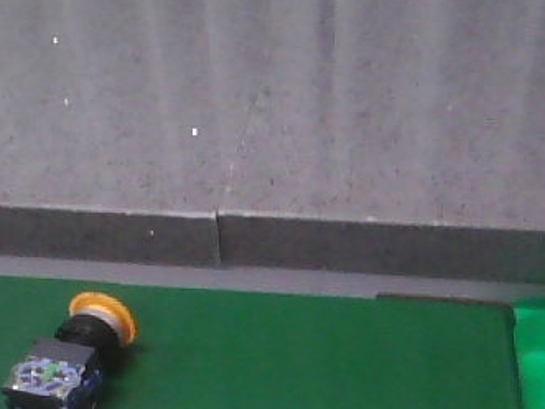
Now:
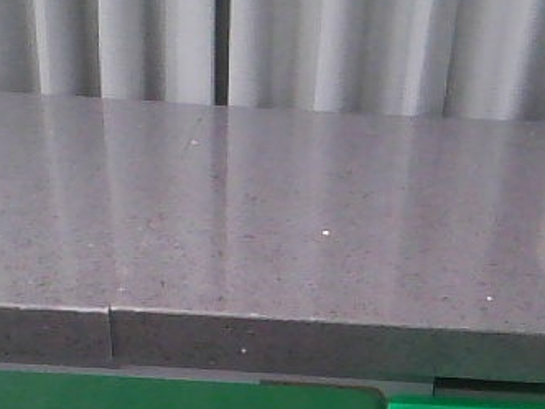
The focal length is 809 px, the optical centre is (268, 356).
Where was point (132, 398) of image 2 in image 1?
[243, 316]
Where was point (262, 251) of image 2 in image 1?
[379, 134]
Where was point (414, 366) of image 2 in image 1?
out of view
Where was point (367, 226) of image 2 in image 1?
[498, 97]
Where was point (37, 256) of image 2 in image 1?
[139, 147]
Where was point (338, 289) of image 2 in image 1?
[464, 183]
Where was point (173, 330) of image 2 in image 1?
[284, 235]
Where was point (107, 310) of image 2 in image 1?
[215, 216]
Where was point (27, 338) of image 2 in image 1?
[133, 243]
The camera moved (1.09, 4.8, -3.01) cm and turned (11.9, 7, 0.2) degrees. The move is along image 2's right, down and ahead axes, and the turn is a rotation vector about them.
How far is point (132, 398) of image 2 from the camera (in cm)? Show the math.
In image 1: (243, 316)
Lens distortion: small
Without the rotation = (243, 316) rotated by (-11.9, -7, -0.2) degrees = (142, 486)
Shift in y = 486 − 398 = 88 px
Pixels from centre = 486 − 356 = 130 px
Depth = (focal length × move down − pixels from centre × move ahead) / shift = (809 × 4.8 − 130 × (-3.01)) / 88 = (3883.2 − (-391.3)) / 88 = 4274.5 / 88 = 48.6 cm
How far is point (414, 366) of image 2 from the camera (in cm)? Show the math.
In image 1: out of view, so can't triangulate
Depth ≈ 54.9 cm
